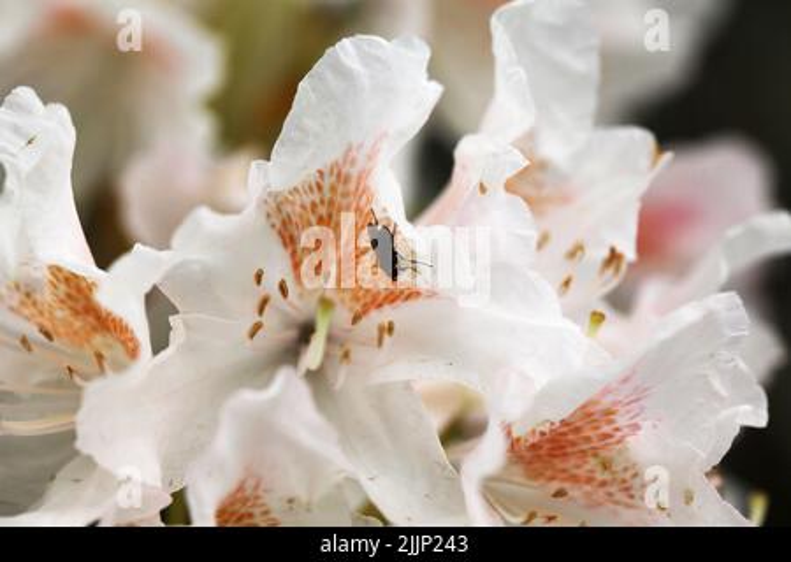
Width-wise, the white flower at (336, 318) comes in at 2.3 inches.
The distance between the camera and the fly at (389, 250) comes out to 12.4 inches.
